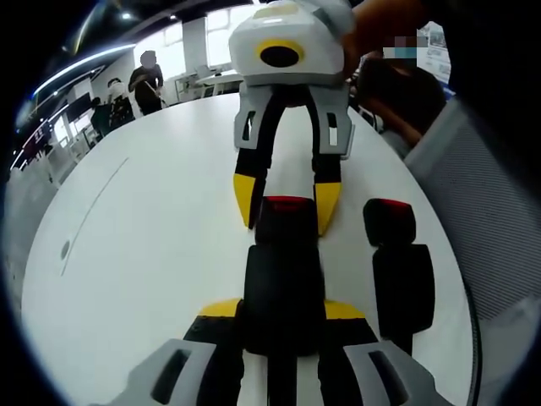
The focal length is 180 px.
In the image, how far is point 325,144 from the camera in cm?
12.9

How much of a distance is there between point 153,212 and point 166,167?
0.328ft

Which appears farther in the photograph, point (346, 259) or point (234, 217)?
point (234, 217)

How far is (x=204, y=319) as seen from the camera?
0.260 ft

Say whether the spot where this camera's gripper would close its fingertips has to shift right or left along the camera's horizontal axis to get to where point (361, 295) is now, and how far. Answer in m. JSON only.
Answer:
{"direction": "right", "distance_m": 0.067}

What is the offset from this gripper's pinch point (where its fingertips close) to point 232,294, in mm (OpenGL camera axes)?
(-39, -5, -14)

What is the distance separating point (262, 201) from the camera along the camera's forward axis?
15.3cm

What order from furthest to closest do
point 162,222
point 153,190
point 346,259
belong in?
point 153,190 → point 162,222 → point 346,259

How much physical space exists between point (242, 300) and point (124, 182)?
29.7 centimetres

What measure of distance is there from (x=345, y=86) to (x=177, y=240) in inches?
8.22

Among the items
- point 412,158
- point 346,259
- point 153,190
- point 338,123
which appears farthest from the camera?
point 412,158

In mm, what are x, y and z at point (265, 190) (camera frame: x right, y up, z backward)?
(-13, 27, -202)

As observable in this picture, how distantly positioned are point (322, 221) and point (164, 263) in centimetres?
15.2

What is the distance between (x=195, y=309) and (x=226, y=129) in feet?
1.036

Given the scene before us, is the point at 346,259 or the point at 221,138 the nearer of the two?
the point at 346,259

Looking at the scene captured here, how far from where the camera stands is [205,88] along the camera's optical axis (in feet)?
5.994

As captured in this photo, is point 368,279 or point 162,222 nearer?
point 368,279

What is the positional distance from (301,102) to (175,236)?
18.9 cm

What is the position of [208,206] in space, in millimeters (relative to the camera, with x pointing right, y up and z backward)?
(-76, 9, -187)

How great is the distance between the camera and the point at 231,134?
0.994 ft

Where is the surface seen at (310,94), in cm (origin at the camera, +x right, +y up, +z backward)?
(2.7, 9.9, -12.1)

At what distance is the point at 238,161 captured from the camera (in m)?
0.147

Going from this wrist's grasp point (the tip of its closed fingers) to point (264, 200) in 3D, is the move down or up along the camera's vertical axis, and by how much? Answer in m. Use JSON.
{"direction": "up", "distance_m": 0.070}

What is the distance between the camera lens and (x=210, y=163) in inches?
9.45

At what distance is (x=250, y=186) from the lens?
0.487 feet

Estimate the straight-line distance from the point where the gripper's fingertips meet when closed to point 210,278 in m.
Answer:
0.064

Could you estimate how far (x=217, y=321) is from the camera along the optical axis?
78 millimetres
